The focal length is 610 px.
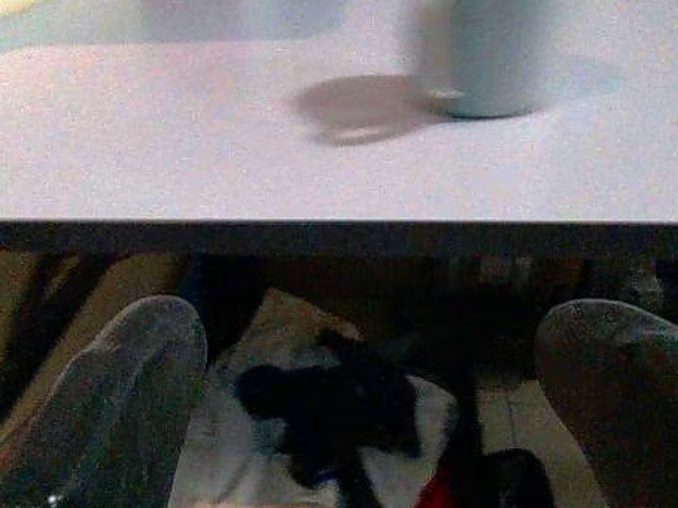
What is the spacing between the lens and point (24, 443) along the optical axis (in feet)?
0.198

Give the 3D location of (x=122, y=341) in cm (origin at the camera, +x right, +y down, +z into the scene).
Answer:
(-2.8, 1.1, 7.7)

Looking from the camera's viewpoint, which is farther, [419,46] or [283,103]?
[283,103]

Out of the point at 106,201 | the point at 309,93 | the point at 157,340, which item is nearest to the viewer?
the point at 157,340

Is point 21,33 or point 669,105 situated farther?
point 21,33

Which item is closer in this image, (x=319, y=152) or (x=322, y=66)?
(x=319, y=152)

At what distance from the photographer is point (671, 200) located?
0.730 ft

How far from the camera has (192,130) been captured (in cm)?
30.7

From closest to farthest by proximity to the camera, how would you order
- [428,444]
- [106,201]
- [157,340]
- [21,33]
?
[157,340]
[106,201]
[21,33]
[428,444]

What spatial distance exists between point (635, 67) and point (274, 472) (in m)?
0.487

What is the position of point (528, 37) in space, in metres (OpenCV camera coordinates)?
(0.082, -0.093, 0.264)

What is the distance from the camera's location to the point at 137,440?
0.070 metres

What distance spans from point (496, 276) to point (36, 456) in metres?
0.909

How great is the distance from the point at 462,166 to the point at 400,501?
1.486ft

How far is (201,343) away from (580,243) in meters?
0.162

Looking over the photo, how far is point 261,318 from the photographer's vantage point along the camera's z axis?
76.6 cm

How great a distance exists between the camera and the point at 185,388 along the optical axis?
0.292 feet

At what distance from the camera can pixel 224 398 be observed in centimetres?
68.3

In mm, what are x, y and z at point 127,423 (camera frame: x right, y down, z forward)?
(-24, 20, 68)

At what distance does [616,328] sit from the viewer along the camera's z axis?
8.5cm

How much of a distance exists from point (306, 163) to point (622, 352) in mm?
203

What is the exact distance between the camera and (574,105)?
301 mm

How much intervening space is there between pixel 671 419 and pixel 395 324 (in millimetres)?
797
